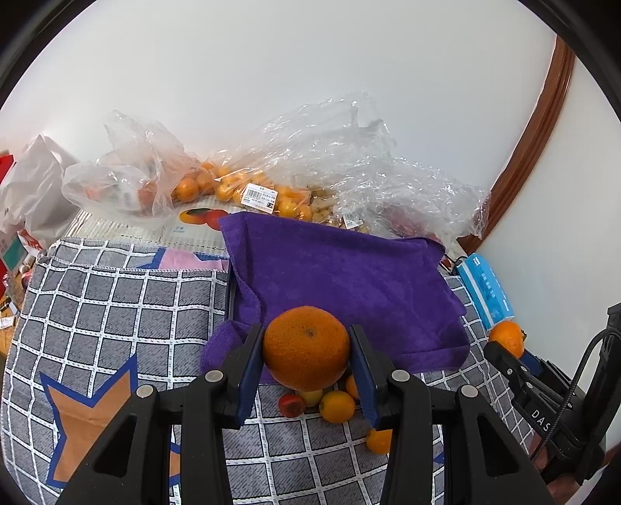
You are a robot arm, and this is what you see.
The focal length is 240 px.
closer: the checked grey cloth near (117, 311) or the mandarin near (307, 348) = the mandarin
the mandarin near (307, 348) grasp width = 4.0 cm
